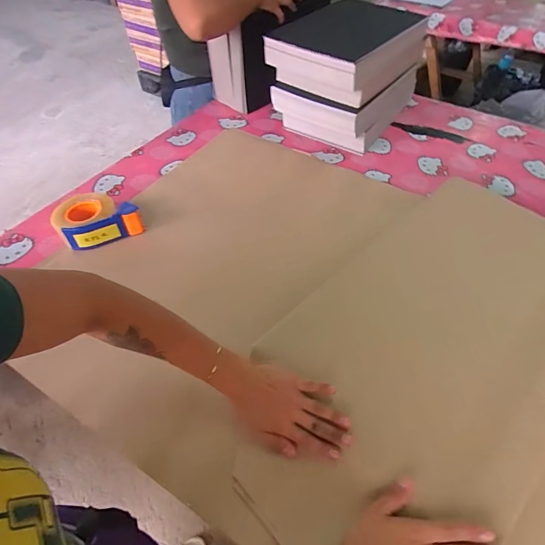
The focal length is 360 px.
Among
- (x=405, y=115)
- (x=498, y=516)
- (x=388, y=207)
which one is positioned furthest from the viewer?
(x=405, y=115)

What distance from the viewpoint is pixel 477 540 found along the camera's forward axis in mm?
399

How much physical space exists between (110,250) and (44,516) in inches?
22.73

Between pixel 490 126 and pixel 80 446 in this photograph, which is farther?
pixel 80 446

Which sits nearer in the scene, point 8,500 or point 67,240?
point 8,500

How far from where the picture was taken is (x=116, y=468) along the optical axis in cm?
137.7

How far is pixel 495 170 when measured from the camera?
95.3cm

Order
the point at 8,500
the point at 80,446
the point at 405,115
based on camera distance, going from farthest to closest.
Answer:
the point at 80,446
the point at 405,115
the point at 8,500

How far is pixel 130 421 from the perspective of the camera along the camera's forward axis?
0.55 metres

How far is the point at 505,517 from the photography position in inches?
16.65

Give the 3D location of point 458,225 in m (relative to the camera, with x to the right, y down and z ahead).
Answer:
(0.372, -0.094, 0.716)

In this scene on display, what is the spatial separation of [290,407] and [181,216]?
0.52 metres

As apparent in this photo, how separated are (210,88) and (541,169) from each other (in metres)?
0.99

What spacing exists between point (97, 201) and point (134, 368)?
1.282ft

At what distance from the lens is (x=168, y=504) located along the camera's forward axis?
1.22 metres

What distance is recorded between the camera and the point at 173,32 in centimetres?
106.0

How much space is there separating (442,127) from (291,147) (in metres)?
0.48

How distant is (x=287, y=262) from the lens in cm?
77.1

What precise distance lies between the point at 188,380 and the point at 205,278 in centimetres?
24.1

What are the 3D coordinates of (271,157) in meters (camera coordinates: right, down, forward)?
(-0.002, -0.308, 0.967)

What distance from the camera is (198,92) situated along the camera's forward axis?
46.25 inches

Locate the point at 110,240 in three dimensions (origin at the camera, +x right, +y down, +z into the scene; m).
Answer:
(-0.342, -0.067, 0.759)

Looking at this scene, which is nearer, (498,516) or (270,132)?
(498,516)
